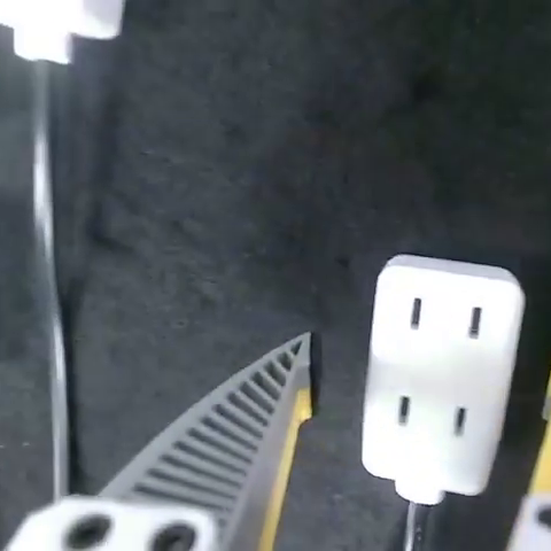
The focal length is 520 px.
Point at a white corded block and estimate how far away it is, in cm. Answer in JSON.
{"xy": [448, 316], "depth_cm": 10.8}
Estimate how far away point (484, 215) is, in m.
0.122
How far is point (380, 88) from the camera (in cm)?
12.3
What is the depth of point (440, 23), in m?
0.118
